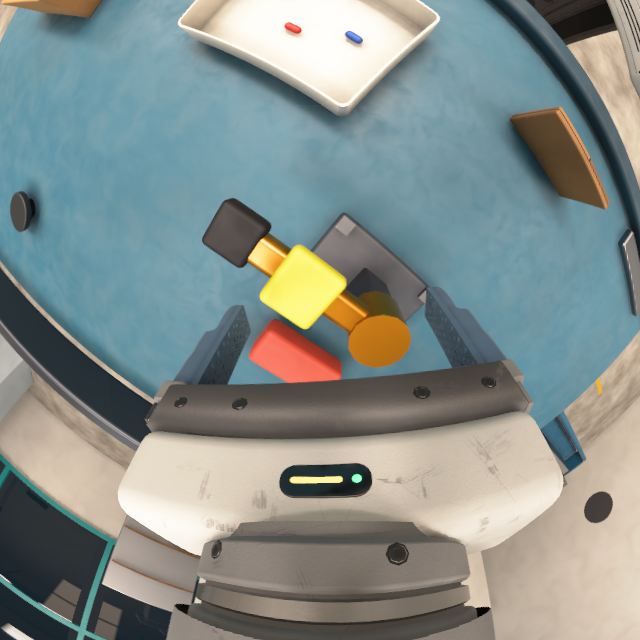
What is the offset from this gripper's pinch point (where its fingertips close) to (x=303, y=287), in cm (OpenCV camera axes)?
(-2.0, -1.6, 2.1)

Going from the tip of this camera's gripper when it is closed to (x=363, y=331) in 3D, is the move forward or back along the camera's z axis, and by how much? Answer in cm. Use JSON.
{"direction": "forward", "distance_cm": 4.8}

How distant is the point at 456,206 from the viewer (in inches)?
10.82

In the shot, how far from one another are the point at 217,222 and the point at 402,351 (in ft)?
0.57

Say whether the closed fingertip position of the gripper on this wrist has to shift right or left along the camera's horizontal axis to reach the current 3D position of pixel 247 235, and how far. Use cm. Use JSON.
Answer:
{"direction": "left", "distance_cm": 5.9}

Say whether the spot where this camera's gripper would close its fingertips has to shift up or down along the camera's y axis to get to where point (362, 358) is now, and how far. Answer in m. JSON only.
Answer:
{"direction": "down", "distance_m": 0.038}

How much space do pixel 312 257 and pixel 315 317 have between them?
0.145ft

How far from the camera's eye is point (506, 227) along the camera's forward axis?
279 mm

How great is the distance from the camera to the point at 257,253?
18.8cm

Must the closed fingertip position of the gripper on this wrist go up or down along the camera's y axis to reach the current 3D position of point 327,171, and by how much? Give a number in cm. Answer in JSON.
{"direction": "up", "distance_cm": 15.5}

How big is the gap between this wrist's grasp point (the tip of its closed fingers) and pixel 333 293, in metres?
0.03

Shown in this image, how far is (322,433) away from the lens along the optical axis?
0.06 metres

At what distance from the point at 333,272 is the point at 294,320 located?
4.6 cm

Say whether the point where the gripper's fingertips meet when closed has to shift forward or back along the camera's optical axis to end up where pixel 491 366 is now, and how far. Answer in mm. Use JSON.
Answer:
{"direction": "back", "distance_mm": 93}

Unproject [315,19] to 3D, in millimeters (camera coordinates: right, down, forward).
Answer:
(-5, -327, 167)

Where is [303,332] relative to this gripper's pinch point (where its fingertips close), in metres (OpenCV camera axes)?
(-0.032, 0.023, 0.209)

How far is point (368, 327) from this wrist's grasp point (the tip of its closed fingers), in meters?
0.06

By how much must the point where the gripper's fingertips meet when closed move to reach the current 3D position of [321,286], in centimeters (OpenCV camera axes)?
(-0.8, -1.7, 2.0)

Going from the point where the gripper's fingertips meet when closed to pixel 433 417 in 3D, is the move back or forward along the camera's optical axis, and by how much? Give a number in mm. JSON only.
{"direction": "back", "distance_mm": 103}

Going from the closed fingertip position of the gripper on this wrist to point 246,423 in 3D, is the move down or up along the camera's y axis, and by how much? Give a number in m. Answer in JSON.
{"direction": "down", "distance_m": 0.033}
